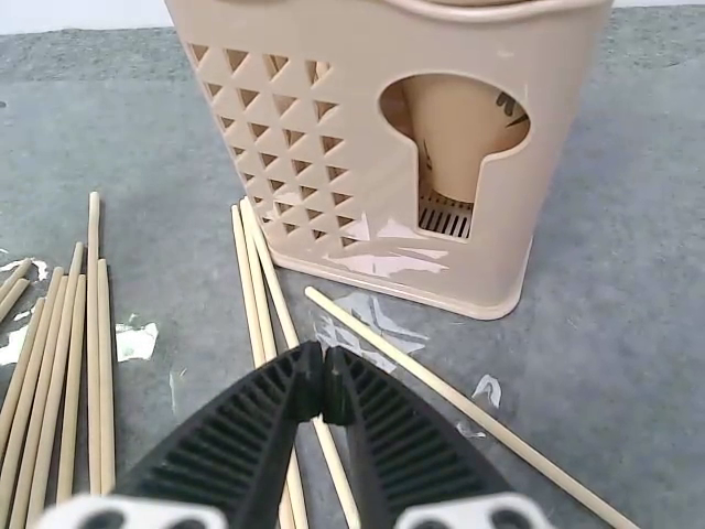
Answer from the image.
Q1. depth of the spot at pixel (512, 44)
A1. 12.9 centimeters.

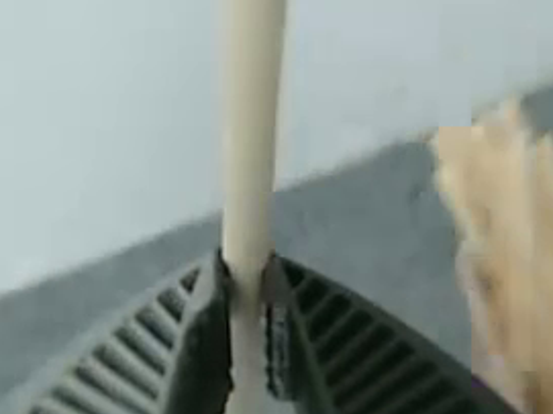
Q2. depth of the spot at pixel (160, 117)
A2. 43.7 centimeters.

